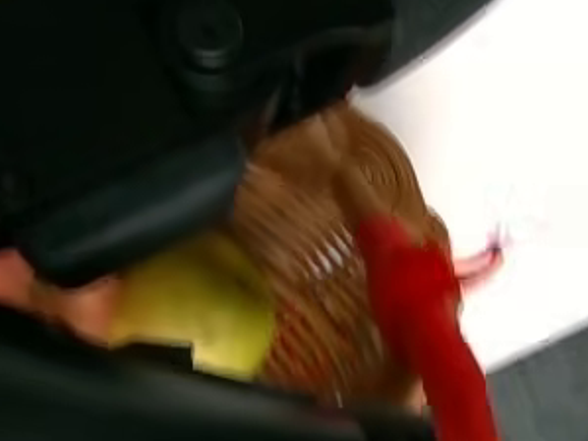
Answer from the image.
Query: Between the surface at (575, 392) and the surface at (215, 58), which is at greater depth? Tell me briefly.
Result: I'd go with the surface at (575, 392).
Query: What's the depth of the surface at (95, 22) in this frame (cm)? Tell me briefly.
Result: Estimated at 8.1 cm.
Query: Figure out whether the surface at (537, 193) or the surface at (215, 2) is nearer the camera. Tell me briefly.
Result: Should be the surface at (215, 2).
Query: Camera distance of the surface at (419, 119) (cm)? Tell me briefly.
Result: 27.8 cm from the camera.
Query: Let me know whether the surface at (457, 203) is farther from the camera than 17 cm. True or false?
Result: true
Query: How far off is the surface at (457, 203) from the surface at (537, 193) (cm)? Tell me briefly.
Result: Somewhere around 3.5 cm.
